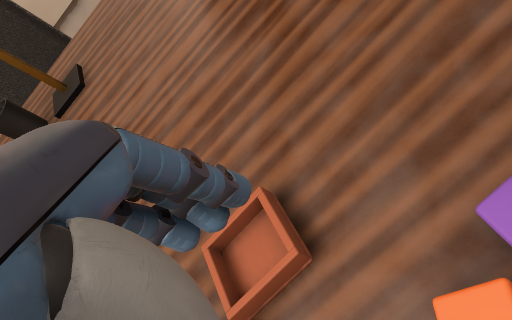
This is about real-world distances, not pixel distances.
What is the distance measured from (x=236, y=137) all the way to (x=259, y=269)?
18.4 centimetres

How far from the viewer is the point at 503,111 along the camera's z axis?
36.4 centimetres

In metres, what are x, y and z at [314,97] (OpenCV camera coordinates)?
(0.064, -0.069, 0.516)

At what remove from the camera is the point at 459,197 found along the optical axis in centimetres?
36.0

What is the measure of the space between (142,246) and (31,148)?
0.030m

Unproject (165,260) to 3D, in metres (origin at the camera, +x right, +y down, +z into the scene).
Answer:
(-0.016, 0.018, 0.085)

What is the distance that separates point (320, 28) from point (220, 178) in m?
0.436

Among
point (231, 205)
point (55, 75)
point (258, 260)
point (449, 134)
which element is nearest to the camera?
point (231, 205)

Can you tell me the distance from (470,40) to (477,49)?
0.52 inches

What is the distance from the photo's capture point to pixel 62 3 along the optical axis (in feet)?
10.979

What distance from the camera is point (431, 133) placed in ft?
1.309

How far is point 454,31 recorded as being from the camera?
0.427m

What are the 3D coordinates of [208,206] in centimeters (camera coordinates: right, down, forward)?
(-1.7, 1.7, 17.0)

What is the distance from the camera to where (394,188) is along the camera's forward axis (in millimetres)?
401

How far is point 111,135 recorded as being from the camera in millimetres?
114

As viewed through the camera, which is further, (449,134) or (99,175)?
(449,134)

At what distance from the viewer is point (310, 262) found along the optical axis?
42.4 cm

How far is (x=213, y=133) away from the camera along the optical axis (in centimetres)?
61.9

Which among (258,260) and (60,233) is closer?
(60,233)

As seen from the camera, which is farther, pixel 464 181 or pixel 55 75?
pixel 55 75

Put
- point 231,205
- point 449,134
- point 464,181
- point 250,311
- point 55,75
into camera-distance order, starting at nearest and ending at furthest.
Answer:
point 231,205, point 464,181, point 449,134, point 250,311, point 55,75

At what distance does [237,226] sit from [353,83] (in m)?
0.190

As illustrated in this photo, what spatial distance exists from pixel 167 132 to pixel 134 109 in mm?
142
